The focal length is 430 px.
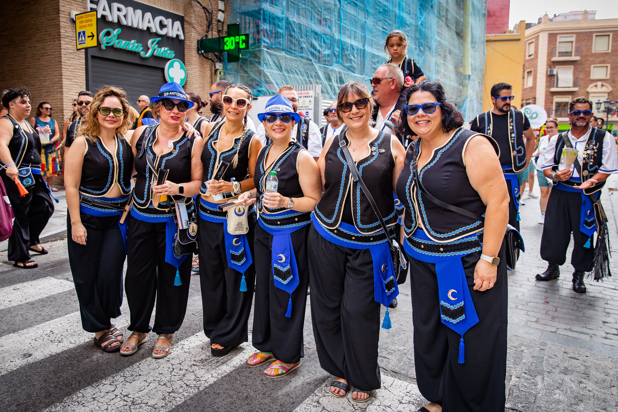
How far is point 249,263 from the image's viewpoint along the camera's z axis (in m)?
3.45

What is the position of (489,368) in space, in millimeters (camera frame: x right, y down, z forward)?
(999, 898, 2393)

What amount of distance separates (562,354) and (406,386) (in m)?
1.47

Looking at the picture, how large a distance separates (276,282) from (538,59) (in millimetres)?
59196

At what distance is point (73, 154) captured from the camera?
133 inches

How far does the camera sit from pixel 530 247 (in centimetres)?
729

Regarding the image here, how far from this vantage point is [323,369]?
10.8ft

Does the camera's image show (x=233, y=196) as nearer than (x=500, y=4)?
Yes

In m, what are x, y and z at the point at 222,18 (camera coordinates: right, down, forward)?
(-3.06, -6.66, 15.38)

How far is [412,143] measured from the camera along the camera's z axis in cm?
271

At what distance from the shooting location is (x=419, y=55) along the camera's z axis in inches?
864

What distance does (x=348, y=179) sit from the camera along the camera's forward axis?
2.84 meters

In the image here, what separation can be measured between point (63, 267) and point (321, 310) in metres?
4.44

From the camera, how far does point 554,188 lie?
5398 mm

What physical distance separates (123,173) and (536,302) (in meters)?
4.46

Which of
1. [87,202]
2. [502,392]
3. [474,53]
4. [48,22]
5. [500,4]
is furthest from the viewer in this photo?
[500,4]

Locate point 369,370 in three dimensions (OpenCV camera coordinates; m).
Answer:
(0.40, 1.09, 2.88)

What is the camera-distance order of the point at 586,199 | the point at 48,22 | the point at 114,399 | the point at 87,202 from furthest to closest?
the point at 48,22, the point at 586,199, the point at 87,202, the point at 114,399

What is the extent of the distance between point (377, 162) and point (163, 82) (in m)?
13.1

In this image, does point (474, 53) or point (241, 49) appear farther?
point (474, 53)

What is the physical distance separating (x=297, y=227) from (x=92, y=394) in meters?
1.82

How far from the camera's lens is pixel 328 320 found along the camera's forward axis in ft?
9.82

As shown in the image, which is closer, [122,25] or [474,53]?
[122,25]
